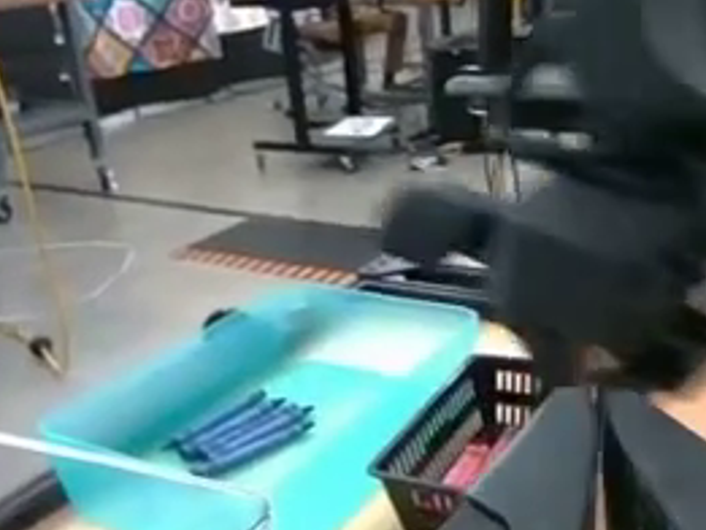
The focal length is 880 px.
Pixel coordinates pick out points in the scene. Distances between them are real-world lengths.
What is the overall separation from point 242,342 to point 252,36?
19.458 ft

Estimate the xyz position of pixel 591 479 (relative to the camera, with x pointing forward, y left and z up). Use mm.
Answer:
(77, -22, -20)

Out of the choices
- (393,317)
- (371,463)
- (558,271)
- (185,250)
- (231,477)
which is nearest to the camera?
(558,271)

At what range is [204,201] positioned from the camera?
4287mm

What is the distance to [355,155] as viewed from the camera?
4696 mm

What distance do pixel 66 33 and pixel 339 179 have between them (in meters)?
1.556

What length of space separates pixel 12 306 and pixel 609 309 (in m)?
3.346

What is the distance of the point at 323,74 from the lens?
5267mm

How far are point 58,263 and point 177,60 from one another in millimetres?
2771

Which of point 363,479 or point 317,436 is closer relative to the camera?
point 363,479

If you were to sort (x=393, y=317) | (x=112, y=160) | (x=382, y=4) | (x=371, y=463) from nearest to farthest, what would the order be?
(x=371, y=463) → (x=393, y=317) → (x=382, y=4) → (x=112, y=160)

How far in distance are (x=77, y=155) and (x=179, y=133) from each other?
2.061 feet

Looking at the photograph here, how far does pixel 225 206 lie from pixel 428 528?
3.737 metres

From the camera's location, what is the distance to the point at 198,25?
621.9 cm

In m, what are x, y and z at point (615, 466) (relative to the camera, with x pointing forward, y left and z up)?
(0.085, -0.027, -0.020)

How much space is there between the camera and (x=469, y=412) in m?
0.596

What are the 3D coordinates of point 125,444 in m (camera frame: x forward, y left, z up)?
(0.631, 0.149, -0.122)

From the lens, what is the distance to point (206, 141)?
17.660 feet

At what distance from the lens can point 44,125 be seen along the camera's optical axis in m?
4.743

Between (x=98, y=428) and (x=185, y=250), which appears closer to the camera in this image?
(x=98, y=428)

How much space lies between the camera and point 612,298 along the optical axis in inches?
9.65

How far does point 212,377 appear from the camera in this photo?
697 mm

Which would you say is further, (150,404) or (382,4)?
(382,4)
